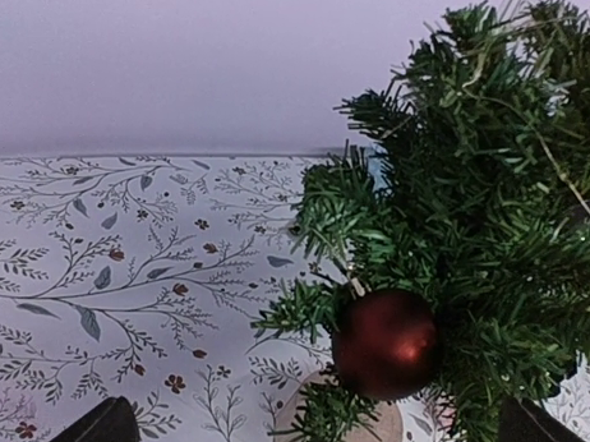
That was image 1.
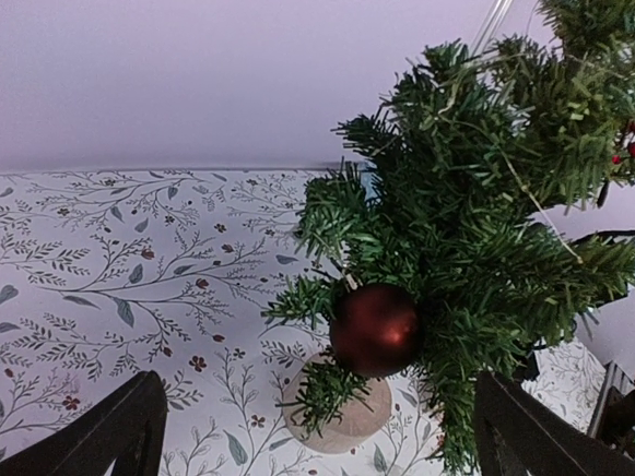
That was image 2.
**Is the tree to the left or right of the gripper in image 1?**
Right.

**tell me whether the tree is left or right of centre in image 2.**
Right.

